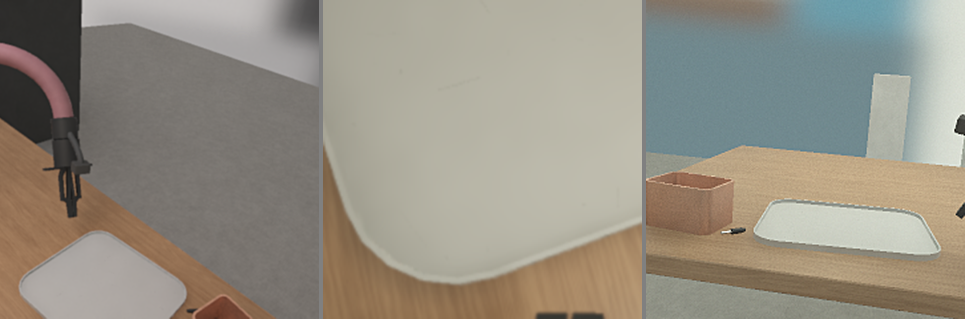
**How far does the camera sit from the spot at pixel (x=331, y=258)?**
Approx. 18.8 centimetres.

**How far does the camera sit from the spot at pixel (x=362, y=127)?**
Approx. 20.4 centimetres.

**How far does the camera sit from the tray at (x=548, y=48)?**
Approx. 21.0 centimetres.

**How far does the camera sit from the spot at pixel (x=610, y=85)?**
Approx. 20.1 centimetres.

